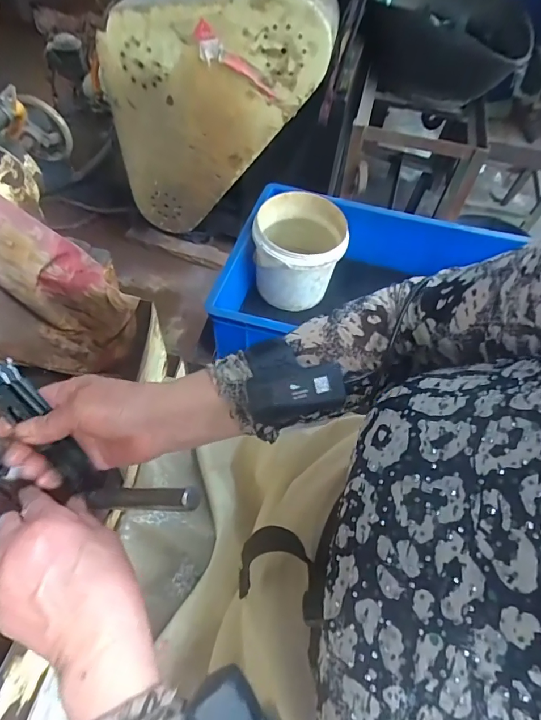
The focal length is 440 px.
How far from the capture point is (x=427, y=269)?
894 millimetres

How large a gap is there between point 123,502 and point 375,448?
0.857 feet

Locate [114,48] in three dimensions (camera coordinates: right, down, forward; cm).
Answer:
(-40.6, -81.1, 113.1)

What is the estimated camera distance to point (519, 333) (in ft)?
0.817

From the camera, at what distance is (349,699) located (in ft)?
0.604

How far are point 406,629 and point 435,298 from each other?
0.215m

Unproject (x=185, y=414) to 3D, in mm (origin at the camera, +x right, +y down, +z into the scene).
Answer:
(-65, 42, 334)

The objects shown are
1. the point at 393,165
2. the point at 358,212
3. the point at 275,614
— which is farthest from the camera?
the point at 393,165

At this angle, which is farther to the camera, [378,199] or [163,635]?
[378,199]

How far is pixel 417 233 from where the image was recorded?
834 mm

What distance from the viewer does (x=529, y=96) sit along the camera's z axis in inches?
69.66

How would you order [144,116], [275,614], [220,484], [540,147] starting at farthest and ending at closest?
[540,147] > [144,116] > [220,484] > [275,614]

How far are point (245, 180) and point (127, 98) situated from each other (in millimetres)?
445

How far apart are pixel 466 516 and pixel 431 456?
3.2 cm

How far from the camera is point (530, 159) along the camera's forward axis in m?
1.709

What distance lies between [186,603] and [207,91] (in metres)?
1.222

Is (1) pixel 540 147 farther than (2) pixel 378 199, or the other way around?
(2) pixel 378 199

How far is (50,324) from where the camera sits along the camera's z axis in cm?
59.2

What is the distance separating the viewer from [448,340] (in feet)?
0.996

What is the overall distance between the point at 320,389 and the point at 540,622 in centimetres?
18.2

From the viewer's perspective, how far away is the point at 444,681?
168 millimetres

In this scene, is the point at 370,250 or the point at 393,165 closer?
the point at 370,250

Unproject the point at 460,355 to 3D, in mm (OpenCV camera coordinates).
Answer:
(133, -3, 306)
